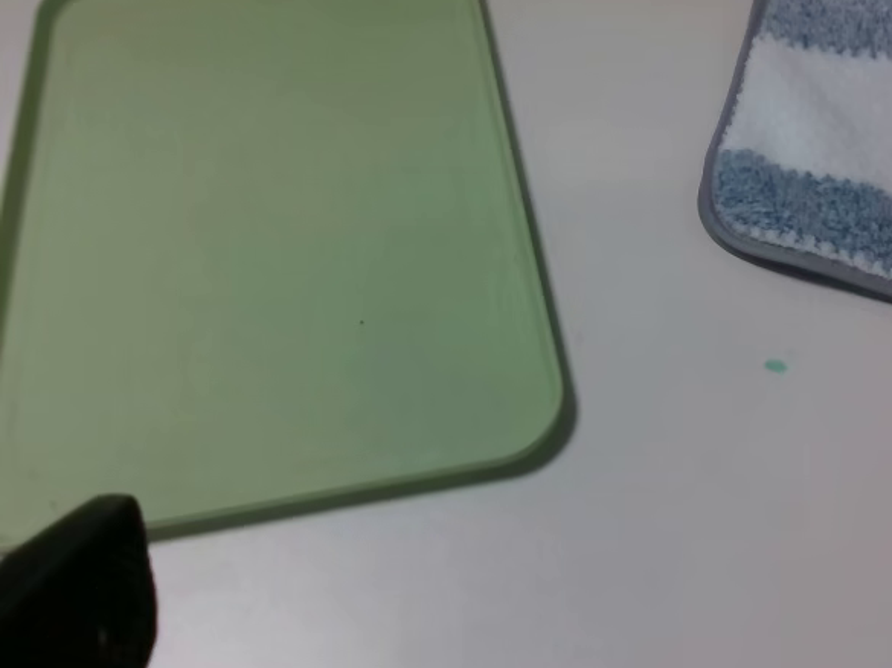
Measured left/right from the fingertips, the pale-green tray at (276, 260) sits 10.9 centimetres left.
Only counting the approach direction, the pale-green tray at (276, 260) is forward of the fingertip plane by 33.0 centimetres.
